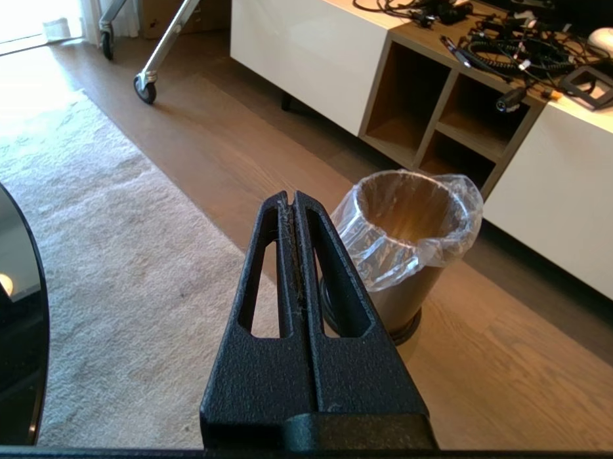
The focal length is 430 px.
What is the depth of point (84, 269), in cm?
99.1
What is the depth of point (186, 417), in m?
0.778
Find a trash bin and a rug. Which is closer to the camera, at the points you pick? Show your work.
Trash bin: pixel (406, 217), depth ≈ 86.4 cm
Rug: pixel (140, 261), depth ≈ 101.5 cm
Compare the depths: 86.4 < 101.5
Closer to the camera: trash bin
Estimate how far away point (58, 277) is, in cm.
97.3
